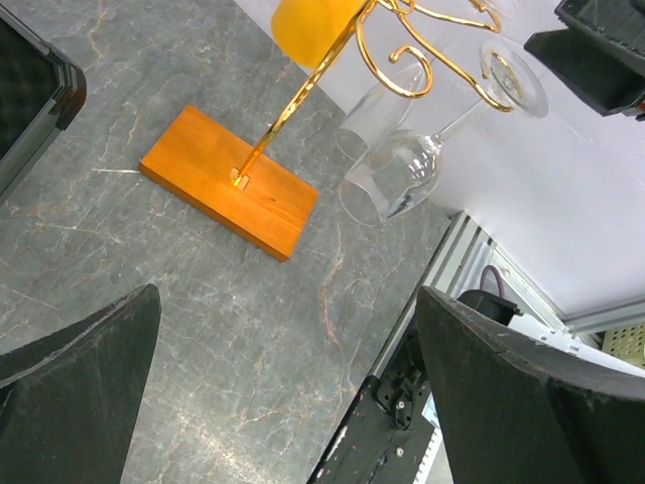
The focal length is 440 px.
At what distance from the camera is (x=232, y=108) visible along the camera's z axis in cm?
62.0

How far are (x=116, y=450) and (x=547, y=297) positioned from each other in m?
0.863

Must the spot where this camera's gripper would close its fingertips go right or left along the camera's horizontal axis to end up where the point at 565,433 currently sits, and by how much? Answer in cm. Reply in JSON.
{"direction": "right", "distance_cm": 5.0}

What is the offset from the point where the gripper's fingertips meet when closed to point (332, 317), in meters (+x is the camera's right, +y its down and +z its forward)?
(0.023, 0.078, 0.419)

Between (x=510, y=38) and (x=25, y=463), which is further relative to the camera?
(x=510, y=38)

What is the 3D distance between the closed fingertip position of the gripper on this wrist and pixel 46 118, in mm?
278

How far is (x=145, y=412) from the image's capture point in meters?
0.410

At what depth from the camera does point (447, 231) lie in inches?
30.36

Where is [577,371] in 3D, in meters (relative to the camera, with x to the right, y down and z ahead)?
(0.046, 0.024, 0.082)

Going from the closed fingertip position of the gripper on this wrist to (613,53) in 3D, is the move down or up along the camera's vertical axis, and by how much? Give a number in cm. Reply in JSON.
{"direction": "up", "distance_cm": 12.8}

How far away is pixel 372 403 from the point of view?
0.547m

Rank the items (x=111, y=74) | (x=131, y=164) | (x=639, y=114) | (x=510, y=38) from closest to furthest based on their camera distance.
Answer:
(x=639, y=114) → (x=131, y=164) → (x=111, y=74) → (x=510, y=38)

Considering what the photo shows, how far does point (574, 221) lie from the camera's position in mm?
719

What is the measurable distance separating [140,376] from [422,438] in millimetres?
517

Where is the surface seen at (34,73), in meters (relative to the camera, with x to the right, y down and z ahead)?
(-0.214, -0.126, 0.308)

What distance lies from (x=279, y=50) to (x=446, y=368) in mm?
709

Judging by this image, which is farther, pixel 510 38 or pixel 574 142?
pixel 574 142

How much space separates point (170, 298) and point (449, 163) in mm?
523

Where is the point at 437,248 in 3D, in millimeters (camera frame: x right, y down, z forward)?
(190, 11, 738)

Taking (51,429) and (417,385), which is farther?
(417,385)

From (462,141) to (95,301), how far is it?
1.944ft

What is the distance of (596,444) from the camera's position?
0.064 m

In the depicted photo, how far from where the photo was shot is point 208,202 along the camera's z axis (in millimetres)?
516

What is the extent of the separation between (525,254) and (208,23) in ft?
2.184

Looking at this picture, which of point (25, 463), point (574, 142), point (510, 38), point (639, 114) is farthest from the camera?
point (574, 142)

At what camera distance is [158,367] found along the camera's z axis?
43.3 centimetres

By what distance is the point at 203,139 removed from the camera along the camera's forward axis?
0.546 meters
